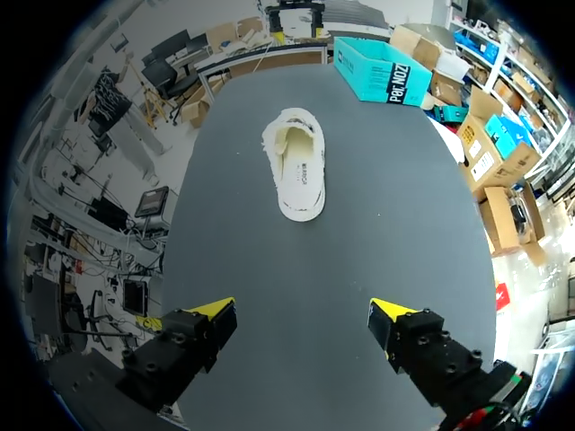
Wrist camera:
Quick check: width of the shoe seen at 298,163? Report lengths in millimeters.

85

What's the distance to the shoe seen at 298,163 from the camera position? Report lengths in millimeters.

336

